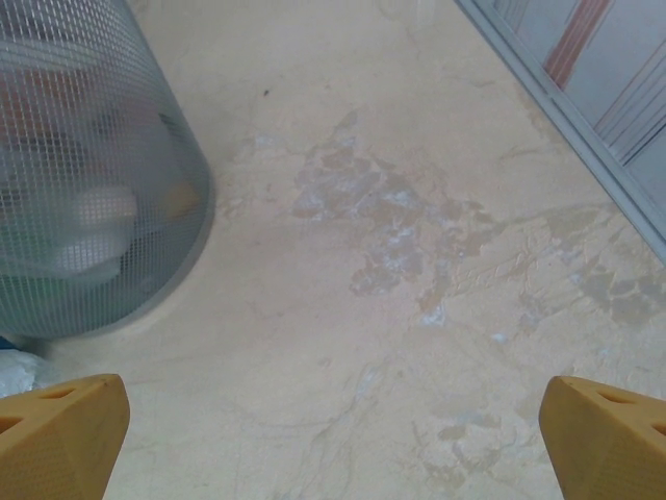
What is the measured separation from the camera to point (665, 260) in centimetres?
30.9

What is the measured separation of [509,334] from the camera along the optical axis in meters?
0.294

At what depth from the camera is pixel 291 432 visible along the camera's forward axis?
28.1 centimetres

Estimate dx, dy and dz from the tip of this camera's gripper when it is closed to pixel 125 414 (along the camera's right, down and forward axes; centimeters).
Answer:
(-4.8, 0.5, 0.1)

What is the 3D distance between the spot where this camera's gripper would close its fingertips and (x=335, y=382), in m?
0.207

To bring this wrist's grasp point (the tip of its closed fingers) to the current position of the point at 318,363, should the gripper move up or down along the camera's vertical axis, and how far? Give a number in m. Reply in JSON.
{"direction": "down", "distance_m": 0.050}

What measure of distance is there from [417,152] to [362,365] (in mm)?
186

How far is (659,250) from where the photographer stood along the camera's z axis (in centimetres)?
32.4

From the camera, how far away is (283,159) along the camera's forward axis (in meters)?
0.365

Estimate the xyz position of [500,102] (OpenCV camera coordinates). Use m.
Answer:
(0.154, -0.131, 0.369)

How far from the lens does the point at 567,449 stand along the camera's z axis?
84mm

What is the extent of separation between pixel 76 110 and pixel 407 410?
259 mm

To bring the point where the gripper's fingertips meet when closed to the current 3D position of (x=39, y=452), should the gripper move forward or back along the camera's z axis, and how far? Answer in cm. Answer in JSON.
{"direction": "back", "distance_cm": 2.5}

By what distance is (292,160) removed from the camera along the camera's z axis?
36.4 centimetres

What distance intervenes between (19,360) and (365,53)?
0.385m

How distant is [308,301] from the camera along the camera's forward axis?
12.40 inches

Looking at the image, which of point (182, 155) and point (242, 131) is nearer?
point (182, 155)

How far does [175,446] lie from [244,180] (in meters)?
0.214

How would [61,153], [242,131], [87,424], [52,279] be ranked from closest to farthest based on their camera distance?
[87,424], [61,153], [52,279], [242,131]

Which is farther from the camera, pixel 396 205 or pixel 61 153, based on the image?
pixel 396 205

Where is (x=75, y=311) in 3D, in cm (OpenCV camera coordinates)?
(-17.2, 4.4, 27.5)

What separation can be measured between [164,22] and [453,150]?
0.342 m

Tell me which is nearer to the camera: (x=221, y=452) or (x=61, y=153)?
(x=61, y=153)

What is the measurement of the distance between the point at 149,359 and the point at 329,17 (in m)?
0.373

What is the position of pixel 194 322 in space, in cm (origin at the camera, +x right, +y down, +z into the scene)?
(-10.5, 5.8, 31.6)

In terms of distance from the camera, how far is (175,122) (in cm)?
28.2

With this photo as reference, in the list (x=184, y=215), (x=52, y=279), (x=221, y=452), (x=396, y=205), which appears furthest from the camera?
(x=396, y=205)
